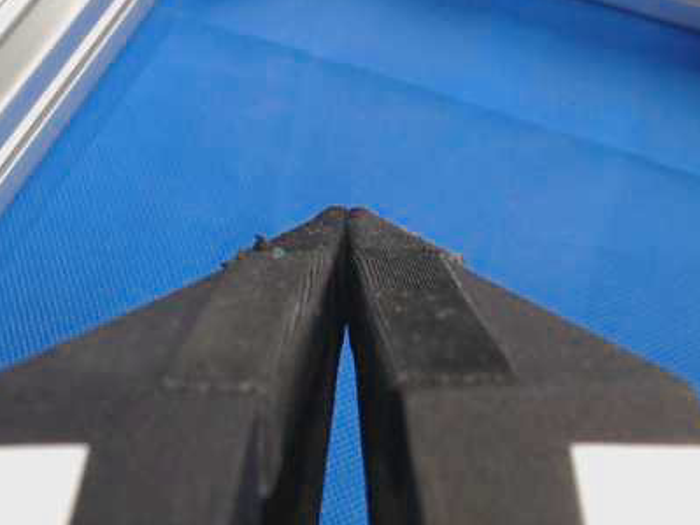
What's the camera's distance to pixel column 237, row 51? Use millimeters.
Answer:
291 millimeters
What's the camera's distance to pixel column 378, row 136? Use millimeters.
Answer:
277 millimeters
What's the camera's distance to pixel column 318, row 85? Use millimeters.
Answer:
285 millimeters
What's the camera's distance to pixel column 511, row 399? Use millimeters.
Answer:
78 millimeters
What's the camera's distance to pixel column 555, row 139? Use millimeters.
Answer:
279 millimeters
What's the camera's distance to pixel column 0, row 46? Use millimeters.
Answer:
260 millimeters
